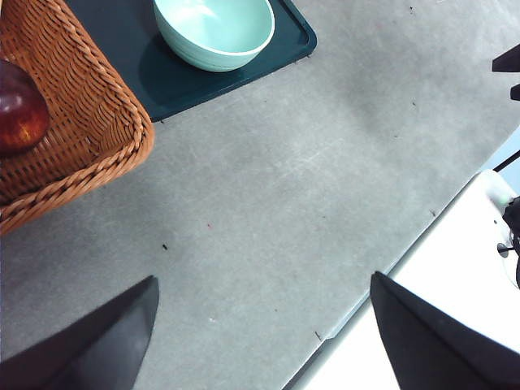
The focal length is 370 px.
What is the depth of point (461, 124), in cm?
53.5
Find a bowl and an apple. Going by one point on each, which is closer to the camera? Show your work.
Bowl: at (217, 36), depth ~ 41.6 cm
Apple: at (24, 111), depth ~ 24.9 cm
Compare the depths: 24.9 < 41.6
Closer: apple
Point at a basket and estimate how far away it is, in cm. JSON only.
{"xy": [100, 137], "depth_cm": 30.3}
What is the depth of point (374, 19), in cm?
54.7
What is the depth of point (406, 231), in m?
0.424
